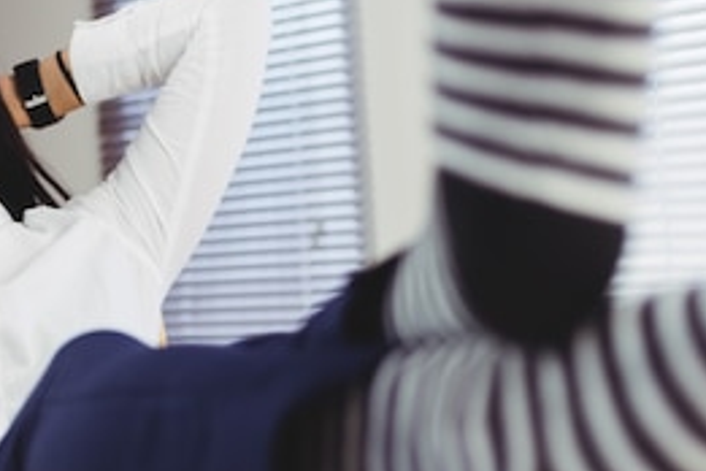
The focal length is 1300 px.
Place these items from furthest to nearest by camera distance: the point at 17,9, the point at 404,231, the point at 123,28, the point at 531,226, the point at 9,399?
the point at 17,9
the point at 404,231
the point at 123,28
the point at 9,399
the point at 531,226

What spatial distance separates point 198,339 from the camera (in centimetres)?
304

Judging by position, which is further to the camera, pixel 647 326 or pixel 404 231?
pixel 404 231

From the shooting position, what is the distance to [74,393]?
866 mm

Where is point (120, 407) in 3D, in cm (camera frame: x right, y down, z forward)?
(-14, 11, 80)

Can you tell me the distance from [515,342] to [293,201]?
7.56 feet

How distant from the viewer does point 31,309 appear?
165 centimetres

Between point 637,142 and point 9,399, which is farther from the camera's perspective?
point 9,399

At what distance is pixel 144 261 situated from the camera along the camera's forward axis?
72.5 inches

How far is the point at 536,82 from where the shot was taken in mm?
568

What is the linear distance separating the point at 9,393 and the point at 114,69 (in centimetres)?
56

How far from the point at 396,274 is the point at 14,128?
1312 mm

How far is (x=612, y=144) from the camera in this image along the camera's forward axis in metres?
0.58

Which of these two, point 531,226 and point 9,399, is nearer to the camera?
point 531,226

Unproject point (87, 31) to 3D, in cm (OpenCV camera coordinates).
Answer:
(-40, -31, 196)

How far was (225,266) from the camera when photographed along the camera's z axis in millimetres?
3024

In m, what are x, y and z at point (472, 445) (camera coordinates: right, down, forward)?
(0.05, 0.09, 0.59)

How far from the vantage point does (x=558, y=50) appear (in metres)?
0.57

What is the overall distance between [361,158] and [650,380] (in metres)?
2.22

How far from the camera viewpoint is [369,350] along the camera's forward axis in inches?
27.7

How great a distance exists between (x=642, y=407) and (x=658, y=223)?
1826 mm

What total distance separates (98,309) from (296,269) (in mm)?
1200

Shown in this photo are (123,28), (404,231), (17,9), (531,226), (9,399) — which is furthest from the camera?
(17,9)
